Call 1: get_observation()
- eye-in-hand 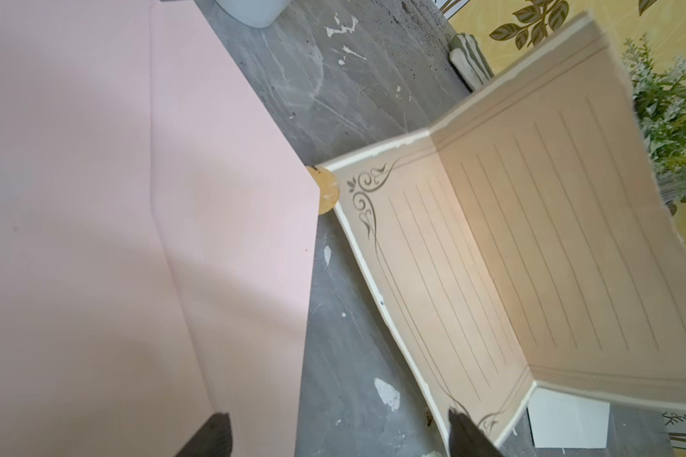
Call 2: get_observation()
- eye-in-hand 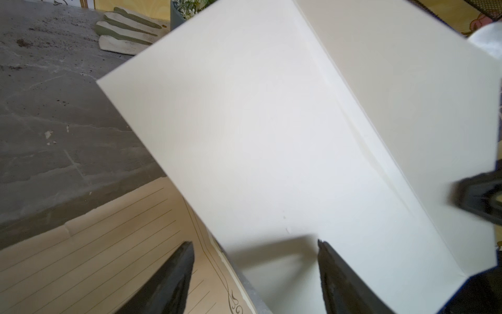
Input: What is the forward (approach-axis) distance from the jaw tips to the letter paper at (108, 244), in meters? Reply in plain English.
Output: To be level with the letter paper at (108, 244), the gripper must still advance 0.038 m.
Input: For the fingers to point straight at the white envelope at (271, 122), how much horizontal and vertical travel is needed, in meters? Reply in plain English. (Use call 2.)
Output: In the plane normal to the approach direction, the tool must move to align with the white envelope at (271, 122) by 0.010 m to the right and 0.060 m up.
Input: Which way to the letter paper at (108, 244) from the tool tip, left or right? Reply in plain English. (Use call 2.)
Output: Measured against the claw, the letter paper at (108, 244) lies left.
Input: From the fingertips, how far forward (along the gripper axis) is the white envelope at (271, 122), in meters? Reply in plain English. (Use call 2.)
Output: Along the tool axis, the white envelope at (271, 122) sits beyond the tool tip by 0.025 m.
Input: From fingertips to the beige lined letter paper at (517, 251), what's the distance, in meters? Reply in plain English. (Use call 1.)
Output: The gap between the jaw tips and the beige lined letter paper at (517, 251) is about 0.202 m.
